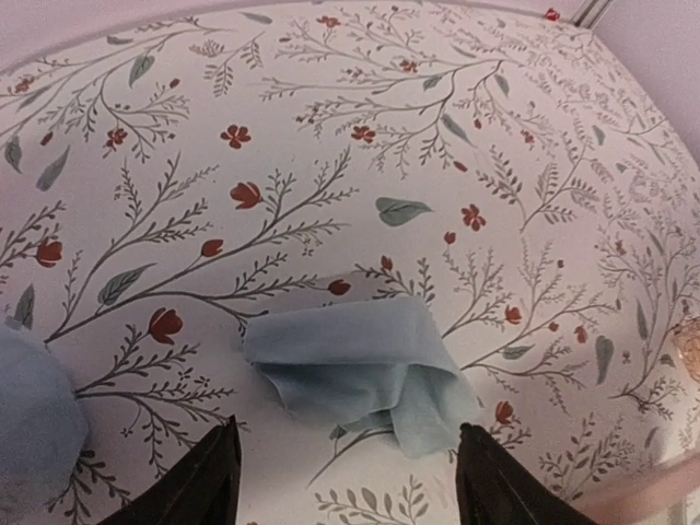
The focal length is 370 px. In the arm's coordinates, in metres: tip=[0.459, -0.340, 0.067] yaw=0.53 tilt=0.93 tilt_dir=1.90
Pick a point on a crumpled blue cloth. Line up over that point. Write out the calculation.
Crumpled blue cloth: pixel (361, 372)
Where the gripper would land: (314, 439)
Error right in the image ~ 0.016 m
Error up in the image ~ 0.027 m
Image right, in the arm's axes = (cos(yaw), sin(yaw)) = (cos(0.53), sin(0.53)) = (0.863, 0.506)
Image up, in the arm's axes = (-sin(yaw), cos(yaw)) = (-0.506, 0.863)
Move = error right * image right + error up * image up = 0.016 * (0.863, 0.506) + 0.027 * (-0.506, 0.863) = (0.000, 0.031) m
Goal = tip + move = (0.459, -0.340) + (0.000, 0.031) = (0.459, -0.309) m
Distance to move = sqrt(0.000**2 + 0.031**2) = 0.031 m
Lined up before moving (within 0.02 m)? 0.031 >= 0.02, so no
